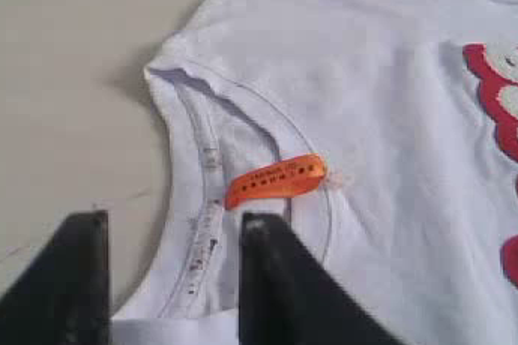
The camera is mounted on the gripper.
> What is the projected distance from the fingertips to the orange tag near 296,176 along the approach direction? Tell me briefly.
Roughly 21.1 centimeters ahead of the tips.
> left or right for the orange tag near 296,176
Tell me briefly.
Easy: right.
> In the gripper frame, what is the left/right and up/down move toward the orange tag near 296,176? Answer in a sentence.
It's 5.8 centimeters right and 10.0 centimeters down.
